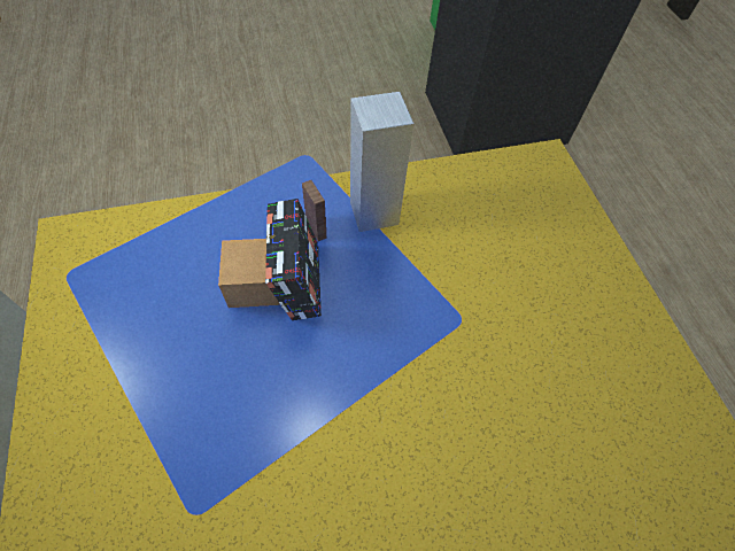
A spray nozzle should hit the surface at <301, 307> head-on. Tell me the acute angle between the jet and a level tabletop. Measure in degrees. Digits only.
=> 0
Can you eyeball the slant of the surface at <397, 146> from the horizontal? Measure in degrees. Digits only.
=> 90
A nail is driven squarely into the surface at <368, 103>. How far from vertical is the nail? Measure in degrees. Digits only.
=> 0
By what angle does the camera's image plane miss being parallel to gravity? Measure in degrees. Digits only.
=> 58
